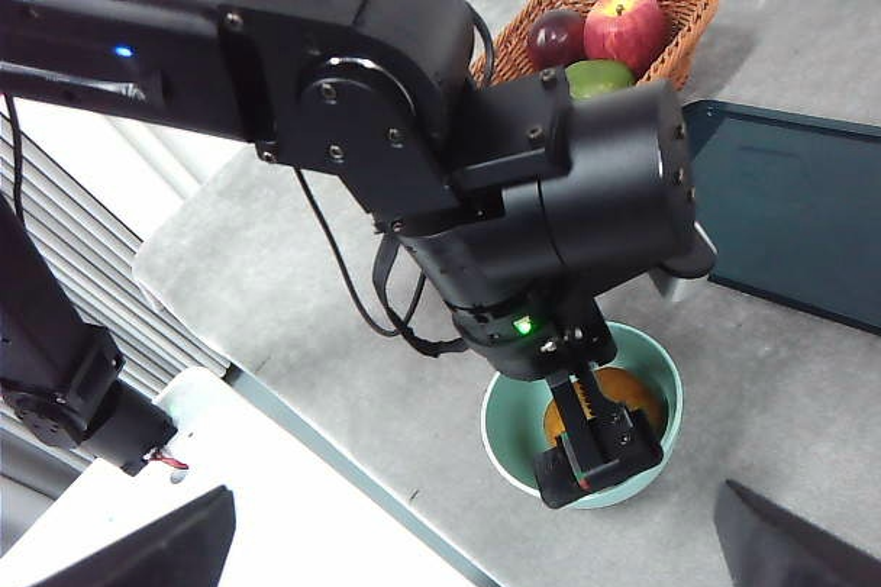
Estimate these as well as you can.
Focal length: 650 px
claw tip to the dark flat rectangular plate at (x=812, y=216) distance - 42 cm
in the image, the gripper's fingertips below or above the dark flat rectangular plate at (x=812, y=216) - below
